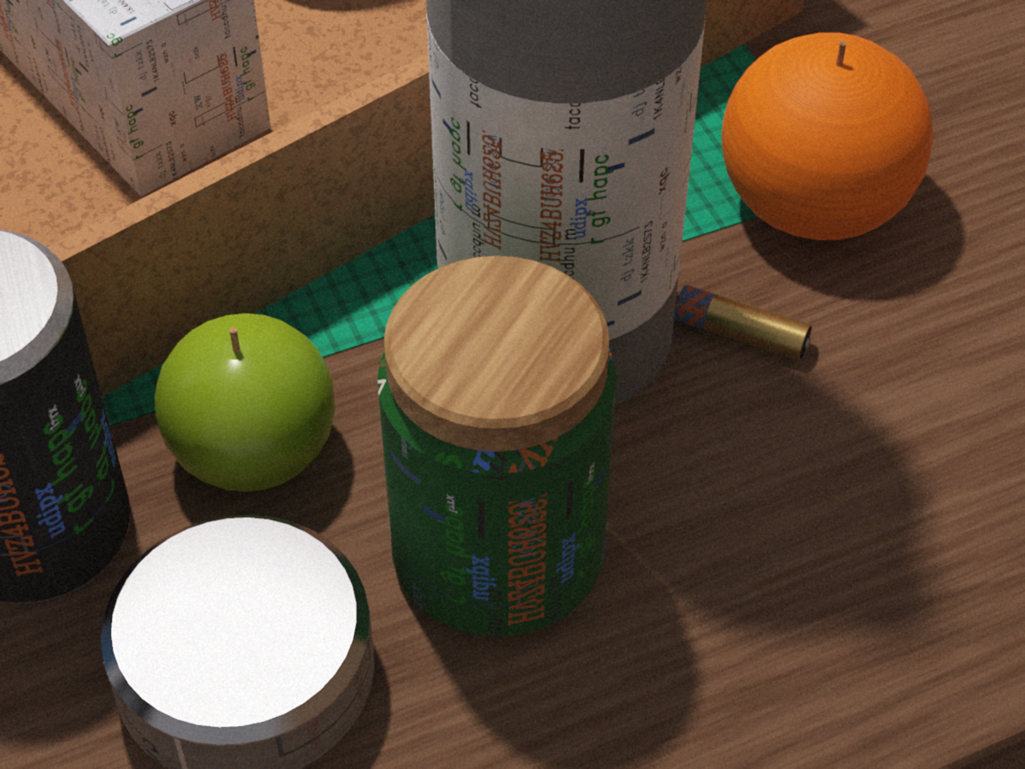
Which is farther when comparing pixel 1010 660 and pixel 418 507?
pixel 1010 660

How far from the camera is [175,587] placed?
61.6 centimetres

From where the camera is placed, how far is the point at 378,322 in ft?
2.398

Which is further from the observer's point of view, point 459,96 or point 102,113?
point 102,113

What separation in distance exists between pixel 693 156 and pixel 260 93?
17.7cm

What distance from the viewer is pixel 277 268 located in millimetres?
725

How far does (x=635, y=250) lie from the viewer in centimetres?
64.3

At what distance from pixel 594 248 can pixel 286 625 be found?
15.8cm

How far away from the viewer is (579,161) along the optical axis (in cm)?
60.1

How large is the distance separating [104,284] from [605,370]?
7.78 inches

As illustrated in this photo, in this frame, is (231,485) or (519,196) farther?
(231,485)

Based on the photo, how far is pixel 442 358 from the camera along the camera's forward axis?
569 mm

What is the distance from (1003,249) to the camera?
756 millimetres

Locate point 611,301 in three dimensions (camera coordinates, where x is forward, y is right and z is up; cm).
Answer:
(65.7, 3.4, 2.8)

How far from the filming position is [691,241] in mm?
759

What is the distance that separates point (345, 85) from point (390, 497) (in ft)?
0.829

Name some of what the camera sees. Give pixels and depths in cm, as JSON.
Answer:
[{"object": "jar", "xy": [497, 443], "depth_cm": 56.0}, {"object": "battery", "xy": [742, 322], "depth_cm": 71.6}]

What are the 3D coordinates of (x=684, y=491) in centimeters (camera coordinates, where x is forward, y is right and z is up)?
(68.3, 6.1, -3.8)
